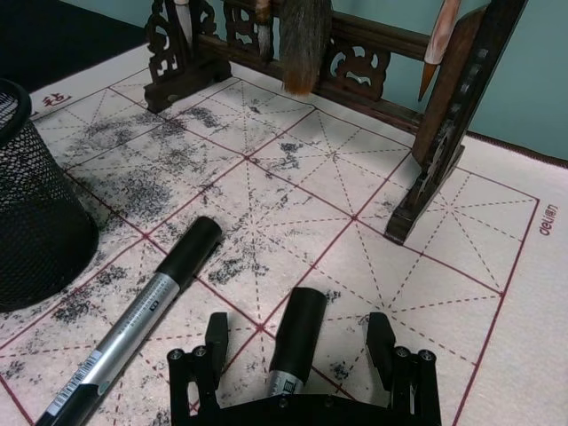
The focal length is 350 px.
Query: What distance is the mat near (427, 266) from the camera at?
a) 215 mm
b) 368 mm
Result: a) 215 mm
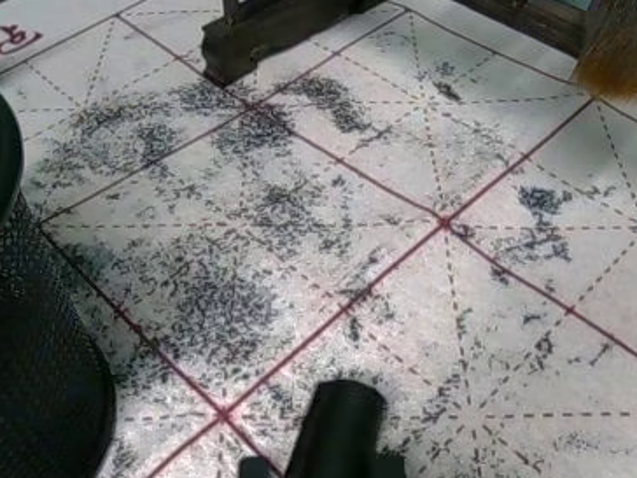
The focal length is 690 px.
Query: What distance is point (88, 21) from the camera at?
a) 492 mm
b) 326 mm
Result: b) 326 mm
